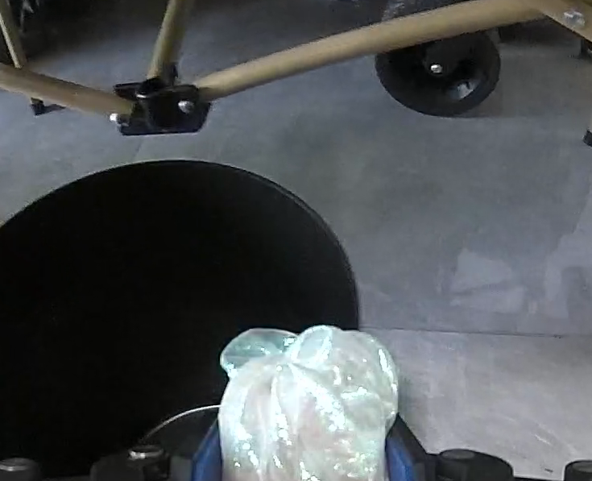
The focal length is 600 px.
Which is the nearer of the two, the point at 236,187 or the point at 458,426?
the point at 236,187

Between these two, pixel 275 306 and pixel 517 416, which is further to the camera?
pixel 517 416

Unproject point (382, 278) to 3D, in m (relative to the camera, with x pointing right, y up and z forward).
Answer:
(0.091, -0.039, 0.622)

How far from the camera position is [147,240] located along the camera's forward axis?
0.369m

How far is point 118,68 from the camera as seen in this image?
3.092 feet

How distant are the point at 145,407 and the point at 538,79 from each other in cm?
75.6

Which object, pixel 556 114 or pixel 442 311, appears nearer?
pixel 442 311

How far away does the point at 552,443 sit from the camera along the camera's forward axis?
48.6cm

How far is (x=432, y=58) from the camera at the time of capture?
734 mm

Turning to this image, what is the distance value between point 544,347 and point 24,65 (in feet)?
2.614

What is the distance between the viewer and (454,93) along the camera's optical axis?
764mm

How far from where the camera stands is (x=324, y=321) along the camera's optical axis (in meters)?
0.319

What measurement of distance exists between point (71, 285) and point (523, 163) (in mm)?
590

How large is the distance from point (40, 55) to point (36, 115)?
0.679 ft

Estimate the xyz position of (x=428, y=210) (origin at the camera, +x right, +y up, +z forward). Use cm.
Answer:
(15.3, 3.6, 68.7)

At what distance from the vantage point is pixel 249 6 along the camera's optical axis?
105.9 cm

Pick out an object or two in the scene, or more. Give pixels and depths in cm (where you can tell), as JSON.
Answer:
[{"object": "wheeled cart", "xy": [439, 68], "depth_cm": 74.0}, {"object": "crumpled clear plastic bag", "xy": [306, 430]}]

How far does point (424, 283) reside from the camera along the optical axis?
0.617 m
